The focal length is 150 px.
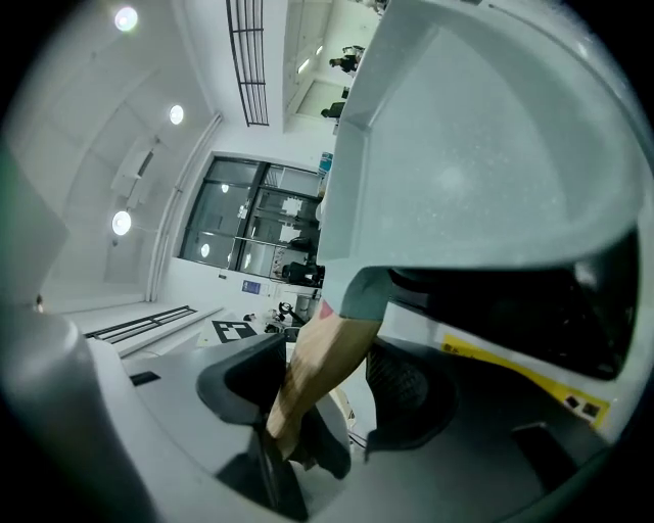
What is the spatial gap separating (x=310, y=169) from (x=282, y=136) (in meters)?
1.419

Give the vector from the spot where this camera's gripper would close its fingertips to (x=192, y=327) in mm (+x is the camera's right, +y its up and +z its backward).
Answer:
(-2396, -1199, -2051)

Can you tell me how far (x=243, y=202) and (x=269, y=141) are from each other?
199.1cm

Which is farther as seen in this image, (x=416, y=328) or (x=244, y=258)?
(x=244, y=258)

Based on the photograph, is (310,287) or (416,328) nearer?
(416,328)

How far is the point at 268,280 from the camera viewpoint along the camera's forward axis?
11.830 ft

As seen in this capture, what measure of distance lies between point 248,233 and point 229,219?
2.360 feet

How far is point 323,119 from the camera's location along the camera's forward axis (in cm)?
405.6

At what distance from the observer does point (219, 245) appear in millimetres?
3621

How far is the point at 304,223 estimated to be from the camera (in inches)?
161.32

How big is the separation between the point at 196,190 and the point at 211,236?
1529 millimetres

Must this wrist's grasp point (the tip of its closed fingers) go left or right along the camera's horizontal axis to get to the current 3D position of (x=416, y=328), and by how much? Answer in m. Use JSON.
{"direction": "right", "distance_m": 0.137}

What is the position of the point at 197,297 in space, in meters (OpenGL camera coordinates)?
(-3.188, -0.983, -3.169)

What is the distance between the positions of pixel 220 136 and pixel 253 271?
4393mm

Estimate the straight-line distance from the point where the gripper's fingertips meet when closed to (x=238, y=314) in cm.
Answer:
409.2

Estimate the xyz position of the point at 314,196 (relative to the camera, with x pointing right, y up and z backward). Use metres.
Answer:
(-0.300, 1.746, -4.155)

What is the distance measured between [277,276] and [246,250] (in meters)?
1.052

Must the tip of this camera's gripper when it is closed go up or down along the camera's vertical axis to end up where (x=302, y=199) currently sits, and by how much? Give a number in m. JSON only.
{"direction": "up", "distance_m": 1.710}

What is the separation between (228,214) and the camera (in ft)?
12.340

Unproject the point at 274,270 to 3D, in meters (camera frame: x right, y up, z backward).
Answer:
(-1.286, -0.294, -3.813)

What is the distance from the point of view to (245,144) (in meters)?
3.629

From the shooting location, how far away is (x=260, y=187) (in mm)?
3972

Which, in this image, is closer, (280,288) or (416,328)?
(416,328)

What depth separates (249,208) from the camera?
3854mm

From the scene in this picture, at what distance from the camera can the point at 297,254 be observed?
13.000 ft
